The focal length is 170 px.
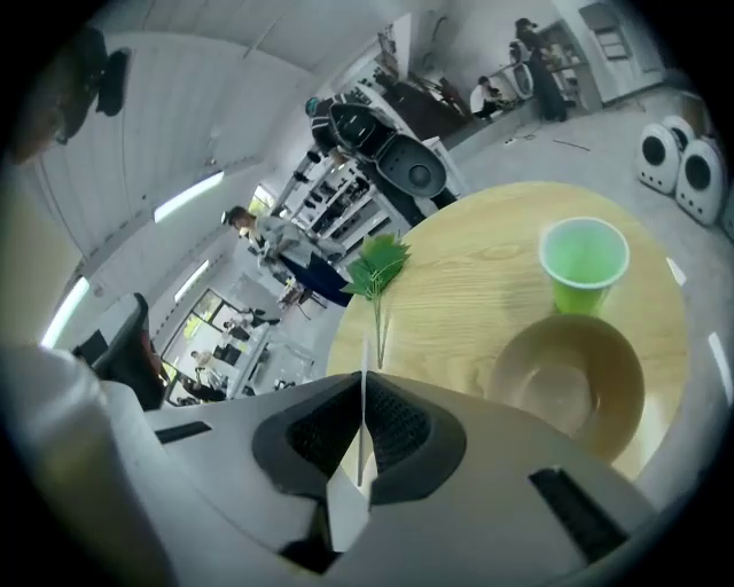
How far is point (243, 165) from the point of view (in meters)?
2.342

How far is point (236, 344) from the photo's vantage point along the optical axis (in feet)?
3.756

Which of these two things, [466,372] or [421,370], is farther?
[421,370]

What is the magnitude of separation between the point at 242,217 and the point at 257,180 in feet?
10.431

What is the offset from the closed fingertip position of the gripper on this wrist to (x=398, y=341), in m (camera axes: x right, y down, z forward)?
(0.058, 0.029, 0.161)

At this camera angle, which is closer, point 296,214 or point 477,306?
point 477,306

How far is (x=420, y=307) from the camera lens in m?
0.276

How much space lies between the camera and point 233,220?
1.171 m

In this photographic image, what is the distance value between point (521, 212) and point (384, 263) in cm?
27.5

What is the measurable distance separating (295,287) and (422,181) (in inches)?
82.17

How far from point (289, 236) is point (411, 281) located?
1306mm

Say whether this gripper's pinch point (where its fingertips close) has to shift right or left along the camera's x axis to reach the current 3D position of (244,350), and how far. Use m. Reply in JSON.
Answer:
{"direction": "left", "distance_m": 0.939}

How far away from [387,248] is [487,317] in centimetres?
24.7

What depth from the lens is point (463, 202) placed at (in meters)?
0.357

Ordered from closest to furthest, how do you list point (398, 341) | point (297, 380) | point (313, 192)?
point (398, 341) < point (297, 380) < point (313, 192)

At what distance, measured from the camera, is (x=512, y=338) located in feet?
0.476

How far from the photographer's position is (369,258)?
1.235 feet

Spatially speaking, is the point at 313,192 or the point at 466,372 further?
the point at 313,192

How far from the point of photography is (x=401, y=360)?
239mm

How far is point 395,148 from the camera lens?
875 mm

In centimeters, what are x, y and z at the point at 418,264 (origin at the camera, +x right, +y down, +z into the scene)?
(10.8, -5.4, 35.3)

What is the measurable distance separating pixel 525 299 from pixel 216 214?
458.9 centimetres

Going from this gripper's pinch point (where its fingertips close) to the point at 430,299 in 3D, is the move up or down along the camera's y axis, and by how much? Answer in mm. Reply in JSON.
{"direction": "up", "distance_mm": 37}

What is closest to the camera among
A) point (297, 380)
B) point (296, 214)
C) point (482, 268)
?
point (482, 268)

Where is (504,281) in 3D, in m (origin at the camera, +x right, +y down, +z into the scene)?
(0.177, -0.011, 0.188)

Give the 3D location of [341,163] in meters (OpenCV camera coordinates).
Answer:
(-0.186, -0.922, 1.090)

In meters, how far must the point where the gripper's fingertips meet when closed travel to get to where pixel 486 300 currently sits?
0.186
